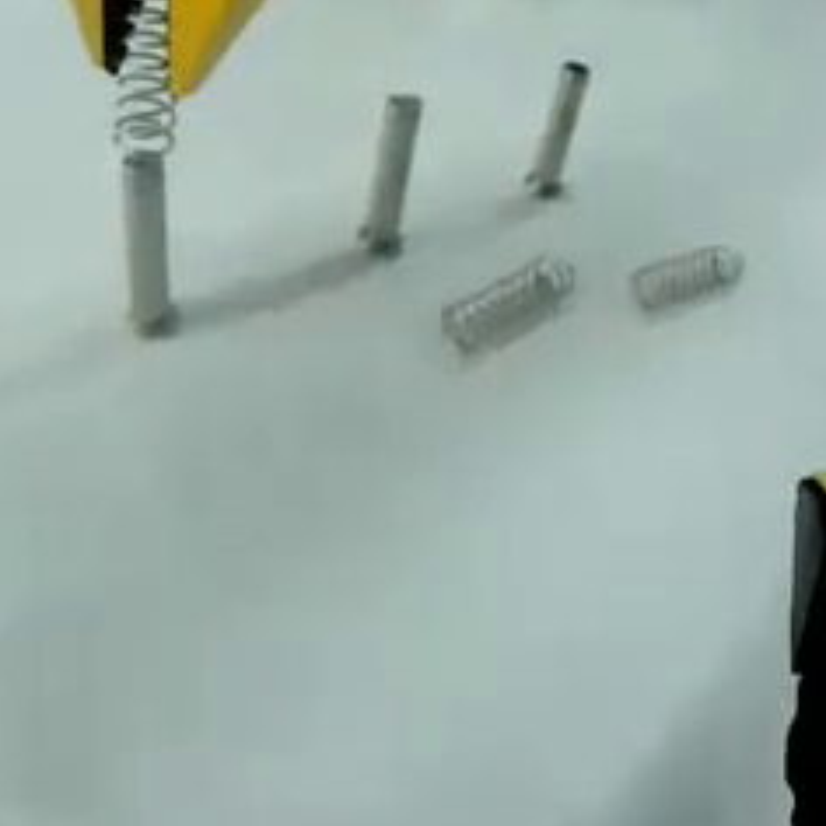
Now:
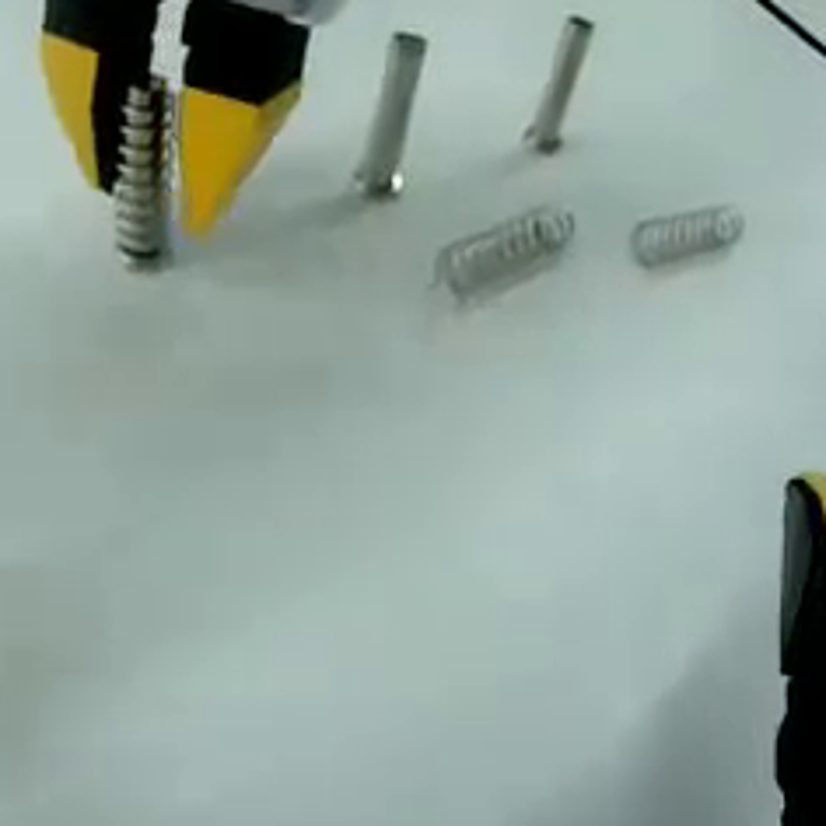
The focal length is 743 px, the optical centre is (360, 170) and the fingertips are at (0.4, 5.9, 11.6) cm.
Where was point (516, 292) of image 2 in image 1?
[518, 344]
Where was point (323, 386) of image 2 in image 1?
[326, 441]
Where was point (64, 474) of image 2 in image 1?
[70, 529]
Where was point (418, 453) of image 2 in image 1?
[422, 508]
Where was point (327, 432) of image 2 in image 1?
[332, 490]
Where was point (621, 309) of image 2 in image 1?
[623, 355]
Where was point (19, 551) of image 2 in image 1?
[15, 605]
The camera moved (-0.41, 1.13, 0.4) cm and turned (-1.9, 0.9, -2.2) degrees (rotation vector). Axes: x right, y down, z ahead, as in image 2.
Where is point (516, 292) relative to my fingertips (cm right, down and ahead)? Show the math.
Match in image 1: (518, 344)
Lens distortion: too large to triangulate
Estimated depth ≈ 22.9 cm
Right of the camera = (x - centre x) × depth / focal length = (516 - 360) × 22.9 / 743 = 4.8 cm
Down from the camera = (y - centre y) × depth / focal length = (292 - 170) × 22.9 / 743 = 3.8 cm
From the fingertips = (right, down, depth) - fingertips = (4.8, 3.8, 22.9) - (0.4, 5.9, 11.6) = (4.4, -2.1, 11.3) cm
Between the fingers? no
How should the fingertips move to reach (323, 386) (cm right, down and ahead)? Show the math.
Match in image 1: (326, 441)
Lens distortion: too large to triangulate
Estimated depth ≈ 18.5 cm
Right of the camera ≈ -0.9 cm
Down from the camera ≈ 5.6 cm
From the fingertips = (right, down, depth) - fingertips = (-0.9, 5.6, 18.5) - (0.4, 5.9, 11.6) = (-1.3, -0.3, 6.9) cm
Between the fingers? no
